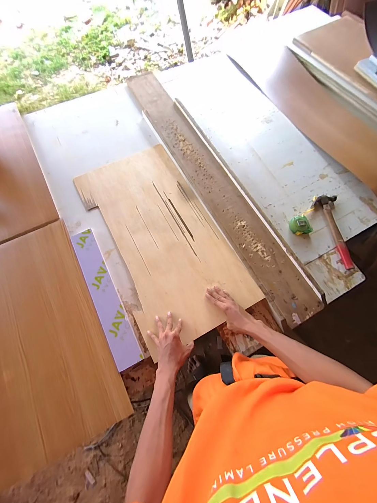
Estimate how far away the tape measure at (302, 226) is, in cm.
79.6
